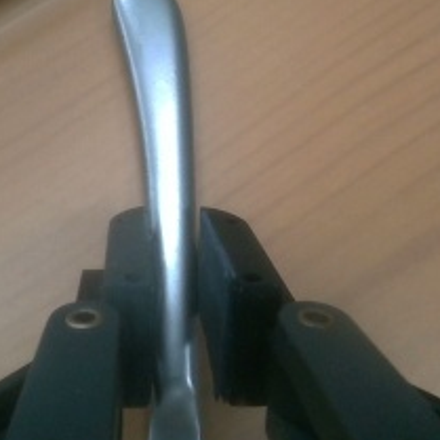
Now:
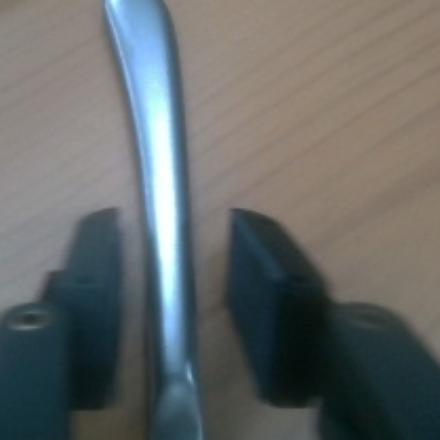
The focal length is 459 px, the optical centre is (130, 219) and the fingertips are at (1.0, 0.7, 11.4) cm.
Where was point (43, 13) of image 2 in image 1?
[55, 55]
